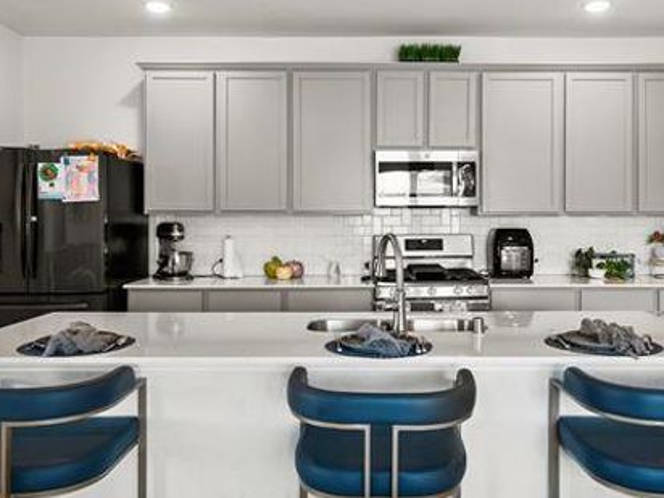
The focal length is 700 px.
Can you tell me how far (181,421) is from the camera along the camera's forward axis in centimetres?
243

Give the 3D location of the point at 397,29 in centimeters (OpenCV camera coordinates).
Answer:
(48, -156, 493)

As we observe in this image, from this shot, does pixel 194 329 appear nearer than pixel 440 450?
No

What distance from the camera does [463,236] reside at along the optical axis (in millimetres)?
5086

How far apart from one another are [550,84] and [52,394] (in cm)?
402

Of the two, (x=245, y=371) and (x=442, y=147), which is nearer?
(x=245, y=371)

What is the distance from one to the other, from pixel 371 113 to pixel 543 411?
296cm

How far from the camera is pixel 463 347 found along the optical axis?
232 centimetres

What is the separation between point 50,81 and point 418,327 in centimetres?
379

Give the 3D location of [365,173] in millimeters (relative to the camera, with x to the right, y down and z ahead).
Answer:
(243, -533, 4874)

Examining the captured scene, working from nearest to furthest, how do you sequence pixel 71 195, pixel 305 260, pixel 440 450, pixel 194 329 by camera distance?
pixel 440 450 → pixel 194 329 → pixel 71 195 → pixel 305 260

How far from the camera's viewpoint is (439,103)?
4859 mm

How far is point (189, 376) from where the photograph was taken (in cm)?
241

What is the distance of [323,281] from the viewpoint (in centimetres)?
487

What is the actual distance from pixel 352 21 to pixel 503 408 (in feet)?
10.5

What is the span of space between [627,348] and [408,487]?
85 cm

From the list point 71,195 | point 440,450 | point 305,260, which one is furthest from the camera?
point 305,260

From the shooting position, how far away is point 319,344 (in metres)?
2.41

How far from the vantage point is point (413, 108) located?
487 cm

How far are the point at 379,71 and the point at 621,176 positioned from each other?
6.11 feet

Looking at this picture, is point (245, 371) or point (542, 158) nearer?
point (245, 371)

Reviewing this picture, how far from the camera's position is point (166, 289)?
182 inches

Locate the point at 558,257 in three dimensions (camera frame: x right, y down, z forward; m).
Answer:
(1.71, 0.06, 5.16)
